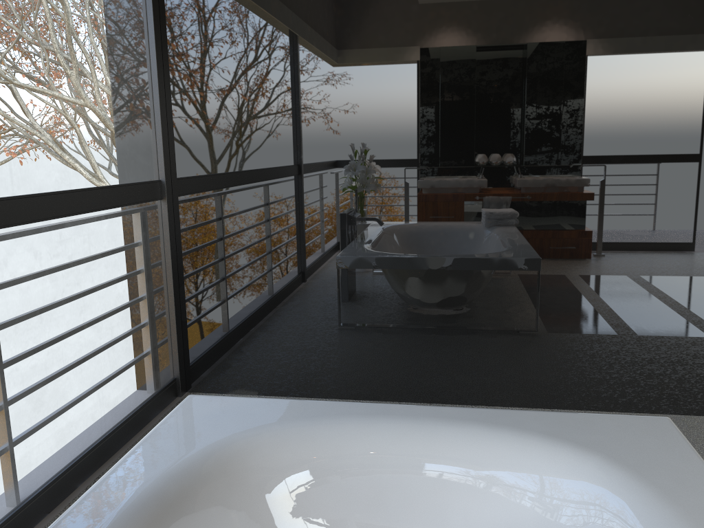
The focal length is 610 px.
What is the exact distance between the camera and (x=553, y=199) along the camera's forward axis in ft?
8.74

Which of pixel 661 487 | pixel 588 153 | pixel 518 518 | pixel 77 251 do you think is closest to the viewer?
pixel 661 487

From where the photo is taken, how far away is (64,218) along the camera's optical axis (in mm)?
3624

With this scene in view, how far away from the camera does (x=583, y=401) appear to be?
2799 millimetres

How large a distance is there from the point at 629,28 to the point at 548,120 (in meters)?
0.47

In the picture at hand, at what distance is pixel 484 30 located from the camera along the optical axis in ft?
8.48

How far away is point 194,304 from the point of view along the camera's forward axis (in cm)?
302

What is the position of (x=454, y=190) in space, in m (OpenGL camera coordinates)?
(0.46, 0.30, -2.72)

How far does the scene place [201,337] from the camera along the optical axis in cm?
305

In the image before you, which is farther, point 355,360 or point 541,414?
point 355,360

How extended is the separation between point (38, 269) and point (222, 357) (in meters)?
1.27

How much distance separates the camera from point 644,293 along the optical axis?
2.67 meters

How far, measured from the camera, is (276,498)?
1482mm

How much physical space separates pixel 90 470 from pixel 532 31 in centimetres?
249

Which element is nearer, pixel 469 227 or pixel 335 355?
pixel 469 227

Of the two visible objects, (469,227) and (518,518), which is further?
(469,227)

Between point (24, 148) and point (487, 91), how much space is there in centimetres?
1206

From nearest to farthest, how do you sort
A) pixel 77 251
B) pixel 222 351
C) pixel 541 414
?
pixel 541 414 < pixel 222 351 < pixel 77 251

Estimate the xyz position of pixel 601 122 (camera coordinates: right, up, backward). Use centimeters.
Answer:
(106, 57, -258)

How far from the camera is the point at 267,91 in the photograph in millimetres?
2778

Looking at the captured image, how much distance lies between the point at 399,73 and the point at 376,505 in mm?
1839

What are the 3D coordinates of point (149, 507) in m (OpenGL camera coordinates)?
(-0.41, -0.51, -1.25)

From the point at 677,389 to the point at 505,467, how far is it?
1.67 m
